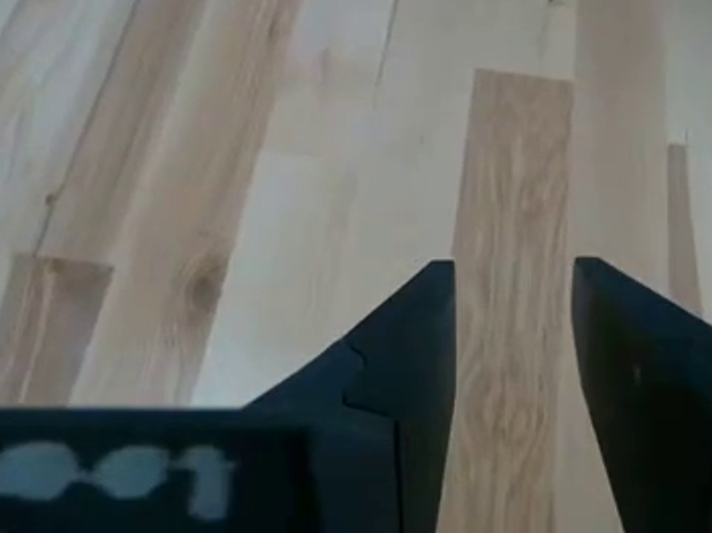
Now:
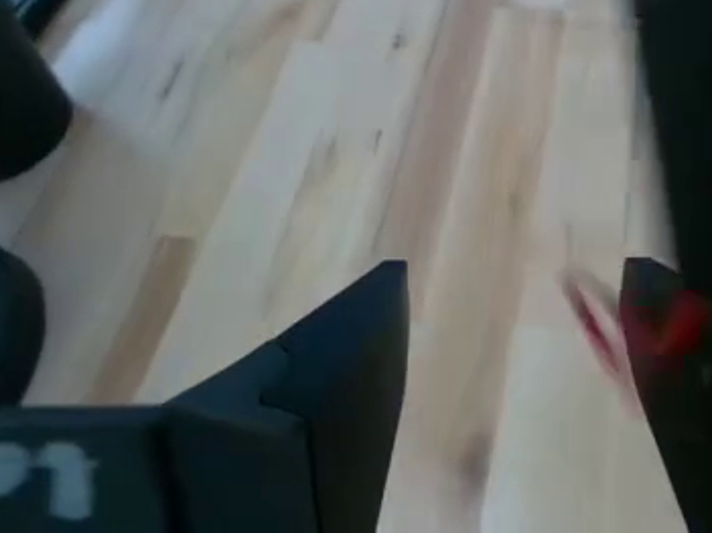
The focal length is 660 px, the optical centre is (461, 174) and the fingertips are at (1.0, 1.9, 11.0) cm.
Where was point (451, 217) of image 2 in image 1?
[200, 45]
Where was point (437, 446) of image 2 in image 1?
[168, 271]
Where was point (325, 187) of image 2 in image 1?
[53, 0]
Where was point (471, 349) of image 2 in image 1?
[210, 177]
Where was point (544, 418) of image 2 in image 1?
[281, 242]
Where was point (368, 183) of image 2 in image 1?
[105, 0]
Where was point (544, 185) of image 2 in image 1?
[303, 19]
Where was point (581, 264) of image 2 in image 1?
[333, 97]
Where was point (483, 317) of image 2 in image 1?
[226, 145]
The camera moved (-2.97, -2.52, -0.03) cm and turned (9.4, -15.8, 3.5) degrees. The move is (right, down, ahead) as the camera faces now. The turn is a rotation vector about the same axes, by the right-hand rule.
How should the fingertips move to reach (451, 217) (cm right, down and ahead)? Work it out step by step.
In image 1: (200, 45)
Lens distortion: small
Corrected for the turn = (200, 45) rotated by (-9.4, 15.8, -3.5) degrees = (393, 170)
Shift in x = 393 − 451 = -58 px
Pixels from centre = 393 − 461 = -68 px
Depth = (focal length × move right − pixels from centre × move ahead) / shift = (660 × (-2.97) − (-68) × (-0.03)) / (-58) = (-1960.2 − 2.04) / (-58) = -1962.24 / (-58) = 33.8 cm
Right of the camera = (x − centre x) × depth / focal length = (451 − 461) × 33.8 / 660 = -0.5 cm
Down from the camera = (y − centre y) × depth / focal length = (217 − 174) × 33.8 / 660 = 2.2 cm
Offset = (right, down, depth) − fingertips = (-0.5, 2.2, 33.8) − (1.0, 1.9, 11.0) = (-1.5, 0.3, 22.8) cm
Between the fingers? no
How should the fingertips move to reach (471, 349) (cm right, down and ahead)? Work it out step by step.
In image 1: (210, 177)
Lens distortion: small
Corrected for the turn = (210, 177) rotated by (-9.4, 15.8, -3.5) degrees = (405, 293)
Shift in x = 405 − 471 = -66 px
Pixels from centre = 405 − 461 = -56 px
Depth = (focal length × move right − pixels from centre × move ahead) / shift = (660 × (-2.97) − (-56) × (-0.03)) / (-66) = (-1960.2 − 1.68) / (-66) = -1961.88 / (-66) = 29.7 cm
Right of the camera = (x − centre x) × depth / focal length = (471 − 461) × 29.7 / 660 = 0.5 cm
Down from the camera = (y − centre y) × depth / focal length = (349 − 174) × 29.7 / 660 = 7.9 cm
Offset = (right, down, depth) − fingertips = (0.5, 7.9, 29.7) − (1.0, 1.9, 11.0) = (-0.5, 6.0, 18.7) cm
Between the fingers? no
